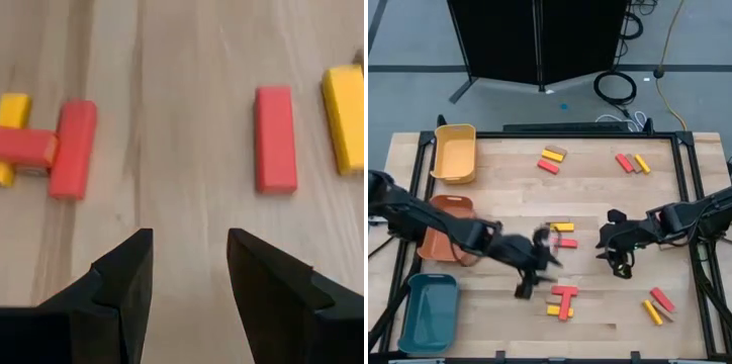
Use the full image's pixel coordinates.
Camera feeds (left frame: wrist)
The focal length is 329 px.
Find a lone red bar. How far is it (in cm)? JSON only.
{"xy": [275, 137], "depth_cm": 21.7}
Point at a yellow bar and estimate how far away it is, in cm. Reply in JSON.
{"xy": [351, 118], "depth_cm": 21.2}
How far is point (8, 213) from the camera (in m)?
0.244
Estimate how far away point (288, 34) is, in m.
0.258
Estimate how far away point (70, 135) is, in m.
0.240
